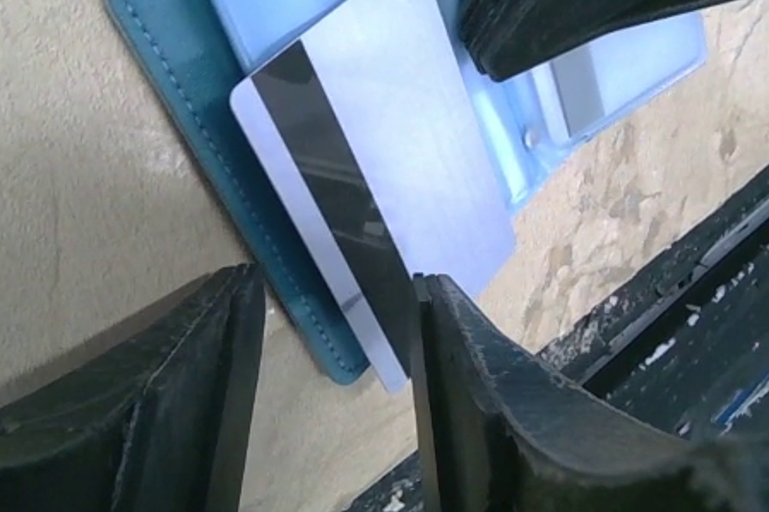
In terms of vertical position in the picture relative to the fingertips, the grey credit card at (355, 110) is further up.
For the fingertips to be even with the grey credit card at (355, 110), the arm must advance 1.0 inches.
